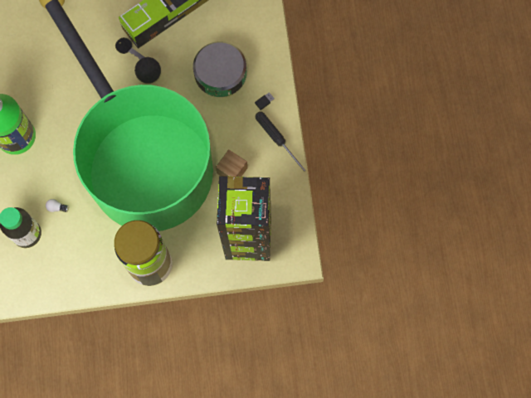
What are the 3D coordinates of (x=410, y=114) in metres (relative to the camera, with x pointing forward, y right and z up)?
(2.266, 0.339, 0.197)

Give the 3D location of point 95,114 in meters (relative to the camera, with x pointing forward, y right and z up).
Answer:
(1.447, -0.254, 0.127)

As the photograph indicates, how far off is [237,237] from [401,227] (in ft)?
3.022

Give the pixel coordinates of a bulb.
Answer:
(56,206)

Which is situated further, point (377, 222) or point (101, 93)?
point (377, 222)

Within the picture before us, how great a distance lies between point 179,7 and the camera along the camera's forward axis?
1554mm

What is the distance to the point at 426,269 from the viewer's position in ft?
7.097

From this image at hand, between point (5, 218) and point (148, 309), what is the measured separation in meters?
0.787

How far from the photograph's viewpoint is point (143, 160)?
4.988ft

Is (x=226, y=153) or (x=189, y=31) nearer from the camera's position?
(x=226, y=153)

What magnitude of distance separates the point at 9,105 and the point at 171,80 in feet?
0.880

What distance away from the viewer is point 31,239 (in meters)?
1.461

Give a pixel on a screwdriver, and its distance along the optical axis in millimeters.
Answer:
[274, 133], 1516 millimeters

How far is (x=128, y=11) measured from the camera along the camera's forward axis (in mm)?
1549

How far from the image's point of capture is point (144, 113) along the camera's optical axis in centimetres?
153.0

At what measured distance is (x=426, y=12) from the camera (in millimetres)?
2339

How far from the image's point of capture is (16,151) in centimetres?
151.6

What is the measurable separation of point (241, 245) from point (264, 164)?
187mm

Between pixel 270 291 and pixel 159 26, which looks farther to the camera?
pixel 270 291
